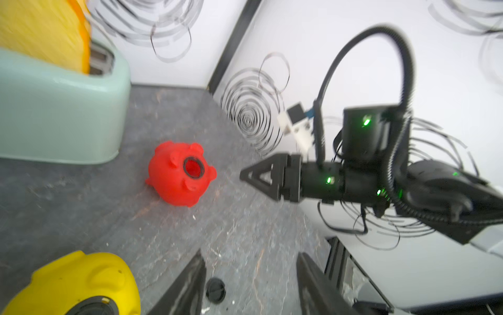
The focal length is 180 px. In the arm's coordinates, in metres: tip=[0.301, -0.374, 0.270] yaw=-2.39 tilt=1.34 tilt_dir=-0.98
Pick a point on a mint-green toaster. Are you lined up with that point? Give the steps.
Mint-green toaster: at (63, 108)
Where the gripper would land if lowered vertically: below the picture
Gap right in the picture ≈ -0.193 m
Gap up in the picture ≈ 0.172 m
Picture right, in the arm's axes = (cos(yaw), sin(yaw)) = (cos(-2.39), sin(-2.39)) = (-0.731, -0.683)
Picture up, in the arm's axes = (-sin(yaw), cos(yaw)) = (0.683, -0.731)
Move = gap right × picture right + gap up × picture up = -0.193 × (-0.731, -0.683) + 0.172 × (0.683, -0.731) = (0.259, 0.006) m
Goal = tip + move = (0.301, -0.374) + (0.259, 0.006) = (0.560, -0.368) m
Distance to move = √(0.259² + 0.006²) = 0.259 m
Lined up (within 0.02 m)? 0.259 ≥ 0.02, so no
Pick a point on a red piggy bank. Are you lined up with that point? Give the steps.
Red piggy bank: at (180, 173)
Where the gripper would land if lowered vertically: below the picture
Gap right in the picture ≈ -0.030 m
Gap up in the picture ≈ 0.172 m
Picture right, in the arm's axes = (cos(yaw), sin(yaw)) = (cos(-2.39), sin(-2.39)) = (-0.731, -0.683)
Picture up, in the arm's axes = (-sin(yaw), cos(yaw)) = (0.683, -0.731)
Move = gap right × picture right + gap up × picture up = -0.030 × (-0.731, -0.683) + 0.172 × (0.683, -0.731) = (0.139, -0.105) m
Goal = tip + move = (0.301, -0.374) + (0.139, -0.105) = (0.440, -0.479) m
Distance to move = √(0.139² + (-0.105)²) = 0.174 m
Lined up (within 0.02 m)? 0.174 ≥ 0.02, so no
